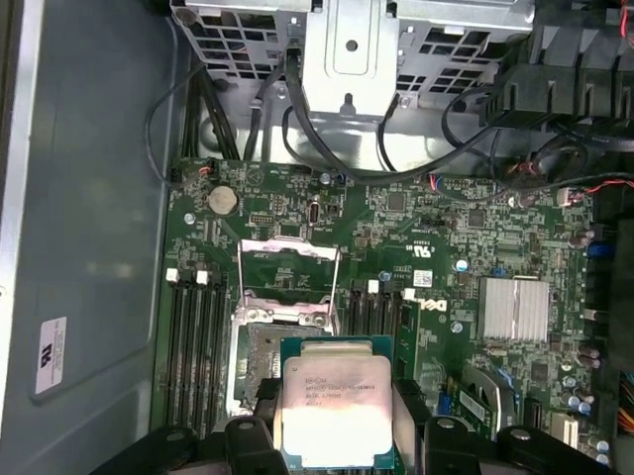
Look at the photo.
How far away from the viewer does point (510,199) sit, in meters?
0.281
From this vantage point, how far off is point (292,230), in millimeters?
280
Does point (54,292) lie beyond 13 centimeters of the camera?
Yep
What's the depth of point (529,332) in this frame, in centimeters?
26.7
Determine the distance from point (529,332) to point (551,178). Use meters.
0.112
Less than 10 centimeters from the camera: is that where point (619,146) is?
Nope
